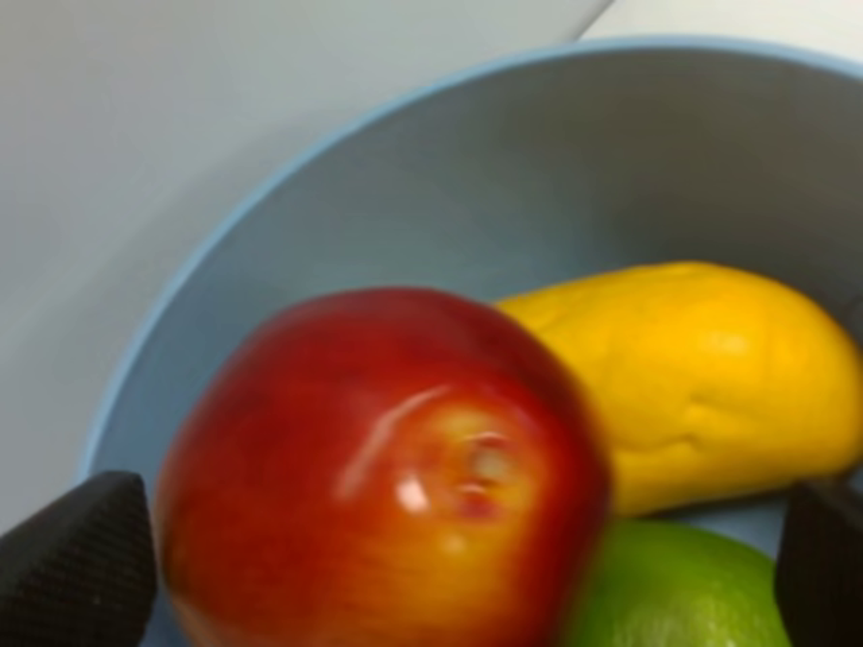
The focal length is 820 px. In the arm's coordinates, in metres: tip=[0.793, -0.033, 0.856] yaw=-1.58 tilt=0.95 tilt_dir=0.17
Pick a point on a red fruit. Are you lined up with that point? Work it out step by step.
Red fruit: at (384, 479)
Where the gripper would land if lowered vertically: (461, 527)
Error right in the image ~ -0.007 m
Error up in the image ~ 0.002 m
Image right, in the arm's axes = (cos(yaw), sin(yaw)) = (cos(-1.58), sin(-1.58)) = (-0.009, -1.000)
Image up, in the arm's axes = (-sin(yaw), cos(yaw)) = (1.000, -0.009)
Move = error right * image right + error up * image up = -0.007 * (-0.009, -1.000) + 0.002 * (1.000, -0.009) = (0.002, 0.007) m
Target = tip + move = (0.793, -0.033) + (0.002, 0.007) = (0.795, -0.026) m
Length of the move = sqrt(0.002**2 + 0.007**2) = 0.007 m
Lined up (within 0.02 m)? 0.007 < 0.02, so yes
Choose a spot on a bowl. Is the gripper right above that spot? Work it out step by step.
Bowl: at (537, 169)
Where the gripper would land if lowered vertically: (461, 527)
Error right in the image ~ 0.013 m
Error up in the image ~ 0.106 m
Image right, in the arm's axes = (cos(yaw), sin(yaw)) = (cos(-1.58), sin(-1.58)) = (-0.009, -1.000)
Image up, in the arm's axes = (-sin(yaw), cos(yaw)) = (1.000, -0.009)
Move = error right * image right + error up * image up = 0.013 * (-0.009, -1.000) + 0.106 * (1.000, -0.009) = (0.106, -0.014) m
Target = tip + move = (0.793, -0.033) + (0.106, -0.014) = (0.899, -0.047) m
Length of the move = sqrt(0.106**2 + (-0.014)**2) = 0.107 m
Lined up (within 0.02 m)? 0.107 >= 0.02, so no
